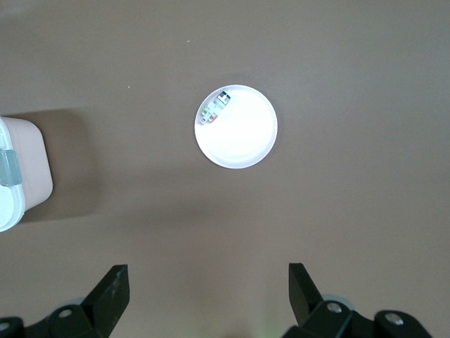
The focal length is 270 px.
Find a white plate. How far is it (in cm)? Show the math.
Position in the image: (246, 144)
Opposite edges: (235, 84), (235, 168)
Size in the image = 168 - 84 = 84 px
Actual size ≈ 18.6 cm
Distance from the camera = focal length · actual size / size in the image = 270 · 18.6 / 84 = 59.8 cm
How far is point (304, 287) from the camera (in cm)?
12.2
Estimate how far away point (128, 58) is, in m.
0.602
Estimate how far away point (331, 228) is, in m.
0.658
